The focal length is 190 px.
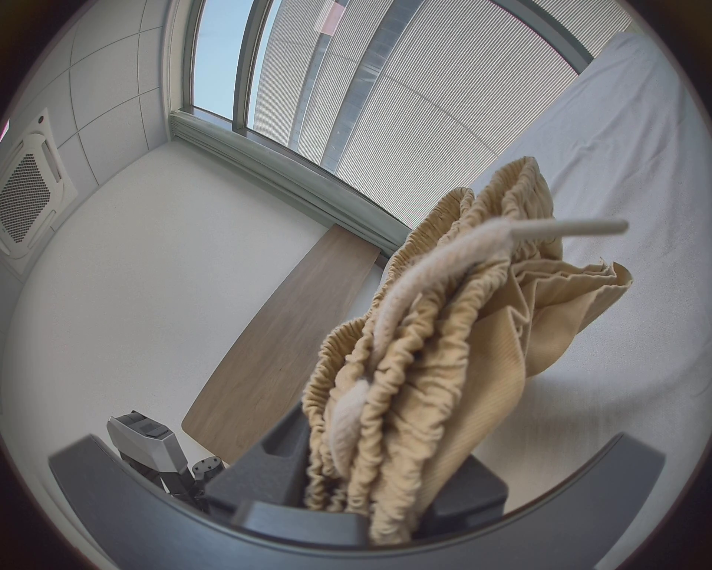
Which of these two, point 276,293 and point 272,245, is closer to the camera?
point 276,293

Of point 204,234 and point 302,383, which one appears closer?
point 302,383

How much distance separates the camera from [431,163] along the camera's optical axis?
893mm

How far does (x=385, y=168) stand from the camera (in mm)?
1027

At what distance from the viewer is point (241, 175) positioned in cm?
130.0

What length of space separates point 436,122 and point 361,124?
16.23 inches

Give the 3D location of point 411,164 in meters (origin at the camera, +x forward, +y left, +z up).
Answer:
(0.947, -0.314, 0.671)

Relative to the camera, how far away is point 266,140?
116.7cm

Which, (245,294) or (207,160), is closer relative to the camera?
(245,294)

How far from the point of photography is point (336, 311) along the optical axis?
1.06m

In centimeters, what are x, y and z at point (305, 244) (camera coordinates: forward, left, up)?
(126.0, 33.6, 27.5)

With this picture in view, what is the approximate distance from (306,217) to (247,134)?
86.1 centimetres

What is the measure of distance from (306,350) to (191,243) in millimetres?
970

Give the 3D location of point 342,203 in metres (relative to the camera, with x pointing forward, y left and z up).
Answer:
(1.159, 0.086, 0.517)

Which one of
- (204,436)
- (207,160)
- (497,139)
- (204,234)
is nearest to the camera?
(204,436)

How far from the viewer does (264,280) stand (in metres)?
1.04

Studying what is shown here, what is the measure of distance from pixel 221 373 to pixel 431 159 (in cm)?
149.1

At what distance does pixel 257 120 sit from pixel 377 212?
3.928ft

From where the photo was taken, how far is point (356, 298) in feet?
3.82

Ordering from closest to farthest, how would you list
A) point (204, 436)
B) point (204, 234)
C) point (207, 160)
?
point (204, 436) < point (204, 234) < point (207, 160)

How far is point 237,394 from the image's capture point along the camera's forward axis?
710 millimetres

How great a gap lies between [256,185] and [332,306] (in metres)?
1.16

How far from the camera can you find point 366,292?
1.21 m
